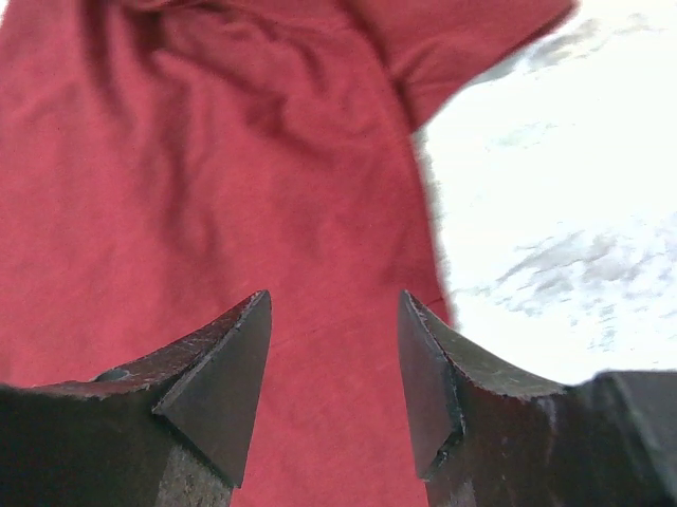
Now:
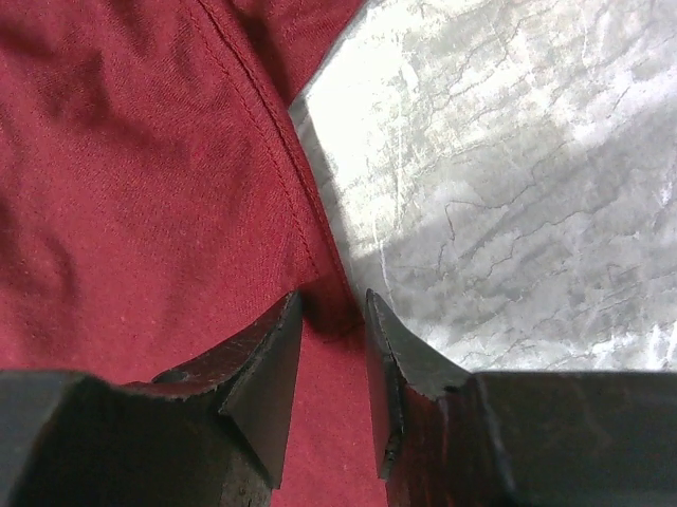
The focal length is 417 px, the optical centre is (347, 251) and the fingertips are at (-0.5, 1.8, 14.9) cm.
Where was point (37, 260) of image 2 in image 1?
[190, 231]
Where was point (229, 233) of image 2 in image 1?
[350, 221]
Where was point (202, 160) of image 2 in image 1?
[343, 168]
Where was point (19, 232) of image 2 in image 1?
[182, 210]
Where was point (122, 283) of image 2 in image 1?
[254, 253]
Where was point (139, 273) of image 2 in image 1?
[271, 246]
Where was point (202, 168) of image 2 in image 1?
[342, 173]
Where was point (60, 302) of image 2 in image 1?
[198, 266]
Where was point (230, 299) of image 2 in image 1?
[339, 275]
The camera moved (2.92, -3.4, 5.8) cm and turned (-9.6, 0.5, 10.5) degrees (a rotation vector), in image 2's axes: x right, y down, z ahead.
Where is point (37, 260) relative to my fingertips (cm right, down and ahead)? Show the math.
Match in image 1: (190, 231)
Lens distortion: small
Without the rotation = (190, 231) rotated by (9.6, -0.5, -10.5) degrees = (176, 190)
Parallax in x = 176 - 37 = 139 px
Pixels from centre = 176 - 347 = -171 px
Depth = (focal length × move right - pixels from centre × move ahead) / parallax = (417 × 2.92 - (-171) × 5.8) / 139 = (1217.64 - (-991.8)) / 139 = 2209.44 / 139 = 15.9 cm
Right of the camera ≈ -12.0 cm
Down from the camera ≈ 0.3 cm
Offset = (right, down, depth) - fingertips = (-12.0, 0.3, 15.9) - (-0.5, 1.8, 14.9) = (-11.5, -1.5, 1.0) cm
Between the fingers? no
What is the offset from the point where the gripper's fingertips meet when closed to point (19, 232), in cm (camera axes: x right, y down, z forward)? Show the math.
Match in image 1: (182, 210)
Lens distortion: small
Without the rotation = (182, 210) rotated by (9.6, -0.5, -10.5) degrees = (162, 170)
Parallax in x = 162 - 19 = 143 px
Pixels from centre = 162 - 347 = -185 px
Depth = (focal length × move right - pixels from centre × move ahead) / parallax = (417 × 2.92 - (-185) × 5.8) / 143 = (1217.64 - (-1073)) / 143 = 2290.64 / 143 = 16.0 cm
Right of the camera ≈ -12.8 cm
Down from the camera ≈ -0.7 cm
Offset = (right, down, depth) - fingertips = (-12.8, -0.7, 16.0) - (-0.5, 1.8, 14.9) = (-12.3, -2.5, 1.1) cm
Between the fingers? no
